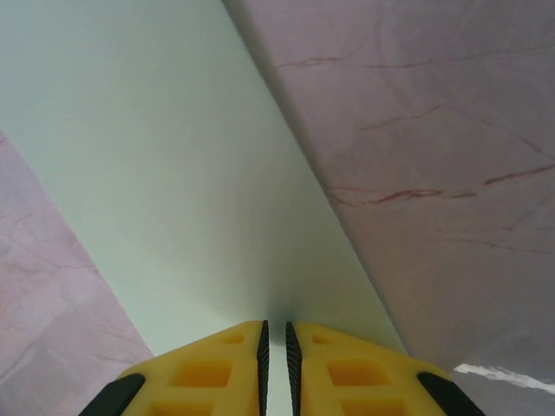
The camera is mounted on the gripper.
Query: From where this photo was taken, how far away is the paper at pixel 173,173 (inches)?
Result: approx. 3 inches
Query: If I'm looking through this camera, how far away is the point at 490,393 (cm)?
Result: approx. 7 centimeters
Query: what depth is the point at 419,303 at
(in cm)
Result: approx. 7 centimeters
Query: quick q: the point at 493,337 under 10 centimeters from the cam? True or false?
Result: true
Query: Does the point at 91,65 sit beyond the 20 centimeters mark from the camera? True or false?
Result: false
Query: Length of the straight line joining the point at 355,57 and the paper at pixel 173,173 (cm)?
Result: approx. 5 centimeters
